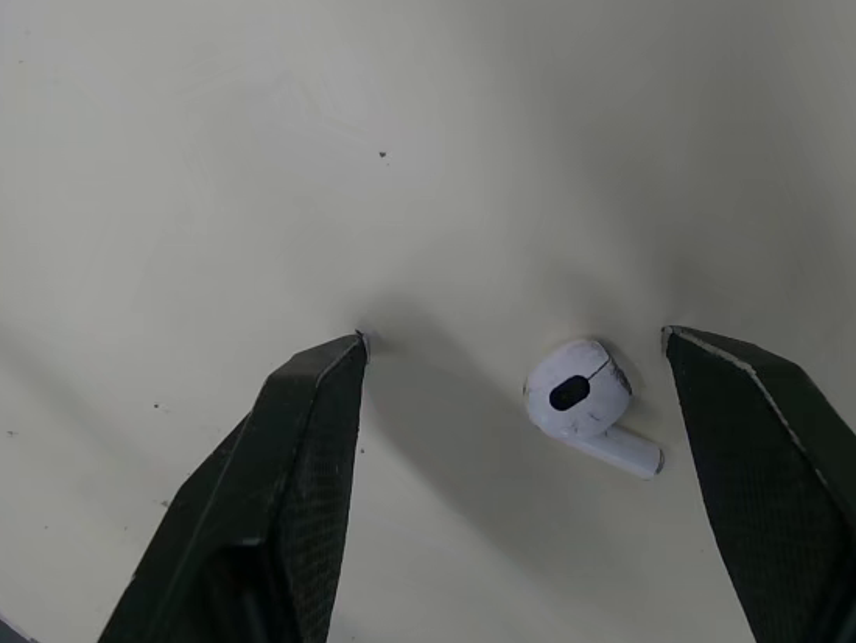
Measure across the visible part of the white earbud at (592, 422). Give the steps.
Actual span ≈ 1.4 cm
Endpoints: (568, 442), (631, 392)
Apparent span = √((631 − 568)² + (442 − 392)²) = 80 px
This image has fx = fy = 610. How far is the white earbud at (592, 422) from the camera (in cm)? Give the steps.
Distance from the camera = focal length × actual span ÷ apparent span = 610 × 1.4 ÷ 80 = 10.7 cm
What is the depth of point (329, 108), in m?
0.092
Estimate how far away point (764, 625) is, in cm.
7.2
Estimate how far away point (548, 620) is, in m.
0.122
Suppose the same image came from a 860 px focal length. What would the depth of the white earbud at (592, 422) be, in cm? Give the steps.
Distance from the camera = focal length × actual span ÷ apparent span = 860 × 1.4 ÷ 80 = 15.1 cm
